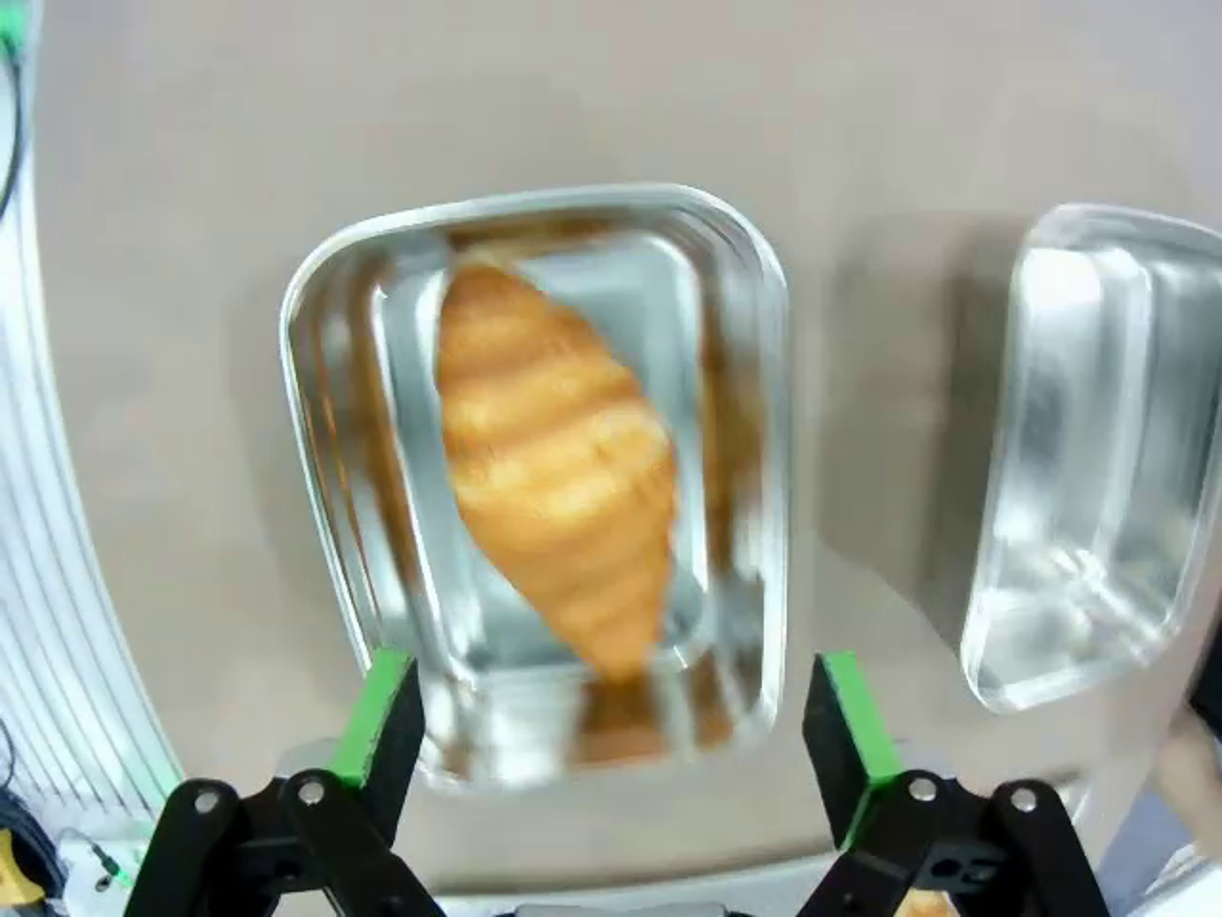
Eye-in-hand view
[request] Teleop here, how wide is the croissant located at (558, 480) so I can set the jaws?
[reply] 7 centimeters.
